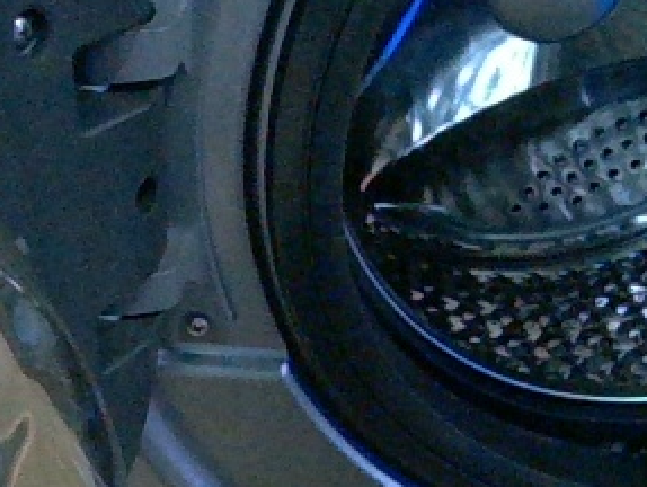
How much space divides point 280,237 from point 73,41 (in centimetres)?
12.4

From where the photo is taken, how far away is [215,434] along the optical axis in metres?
0.370

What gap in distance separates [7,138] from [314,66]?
0.122 meters

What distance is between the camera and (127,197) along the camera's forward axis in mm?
265

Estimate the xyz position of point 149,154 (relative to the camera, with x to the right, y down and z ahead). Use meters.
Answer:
(-0.053, -0.027, 0.275)

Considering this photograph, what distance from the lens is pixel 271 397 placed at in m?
0.365

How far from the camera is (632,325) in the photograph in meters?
0.531

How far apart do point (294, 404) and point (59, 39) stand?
0.194 m

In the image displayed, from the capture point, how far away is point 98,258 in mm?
256

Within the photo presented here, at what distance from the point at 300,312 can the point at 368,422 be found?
6.6cm

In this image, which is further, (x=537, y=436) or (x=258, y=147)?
(x=537, y=436)

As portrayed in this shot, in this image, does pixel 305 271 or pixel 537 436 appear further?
pixel 537 436

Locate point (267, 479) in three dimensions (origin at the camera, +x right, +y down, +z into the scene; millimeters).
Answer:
(-24, 102, 383)

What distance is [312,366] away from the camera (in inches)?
14.25

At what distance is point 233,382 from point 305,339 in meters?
0.035

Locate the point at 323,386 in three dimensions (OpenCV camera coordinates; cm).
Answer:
(0.0, 5.9, 36.8)

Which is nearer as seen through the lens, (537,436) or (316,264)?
(316,264)

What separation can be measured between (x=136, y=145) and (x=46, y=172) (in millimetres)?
46

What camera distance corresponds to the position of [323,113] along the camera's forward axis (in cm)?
31.0

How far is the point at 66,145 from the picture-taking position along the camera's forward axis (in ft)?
0.757

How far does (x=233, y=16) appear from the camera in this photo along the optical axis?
29.4cm
